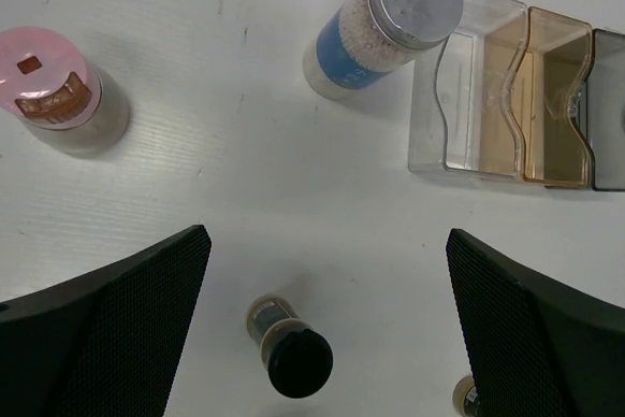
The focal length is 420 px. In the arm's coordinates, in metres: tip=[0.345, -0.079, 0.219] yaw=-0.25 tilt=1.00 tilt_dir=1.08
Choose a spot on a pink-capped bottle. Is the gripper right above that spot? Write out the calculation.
Pink-capped bottle: pixel (51, 87)
Spot straight below the gripper: (245, 223)
Offset right in the picture ≈ -0.112 m
Offset up in the picture ≈ 0.068 m
Picture right, in the arm's axes = (cos(yaw), sin(yaw)) = (cos(-0.25), sin(-0.25)) = (0.969, -0.247)
Picture up, in the arm's axes = (-sin(yaw), cos(yaw)) = (0.247, 0.969)
Move = offset right × picture right + offset up × picture up = -0.112 × (0.969, -0.247) + 0.068 × (0.247, 0.969) = (-0.092, 0.094) m
Goal = tip + move = (0.345, -0.079) + (-0.092, 0.094) = (0.253, 0.015) m
Length of the move = √((-0.092)² + 0.094²) = 0.132 m
Lined up (within 0.02 m)? 0.132 ≥ 0.02, so no
